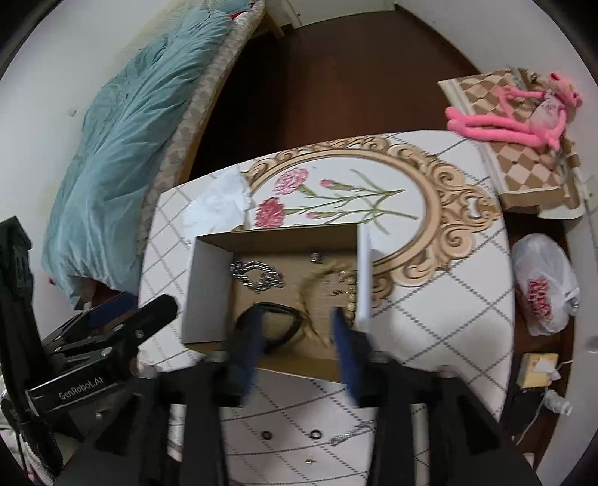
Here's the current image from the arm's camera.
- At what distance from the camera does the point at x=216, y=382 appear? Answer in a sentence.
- The camera is 6.7 centimetres from the point at x=216, y=382.
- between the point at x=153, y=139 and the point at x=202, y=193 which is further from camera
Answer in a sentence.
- It would be the point at x=153, y=139.
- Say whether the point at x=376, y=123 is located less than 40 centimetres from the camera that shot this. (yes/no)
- no
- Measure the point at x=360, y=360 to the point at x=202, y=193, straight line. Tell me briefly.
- Looks like 35.0 centimetres.
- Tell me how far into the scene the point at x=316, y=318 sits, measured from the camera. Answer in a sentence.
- It's about 23.1 centimetres away.
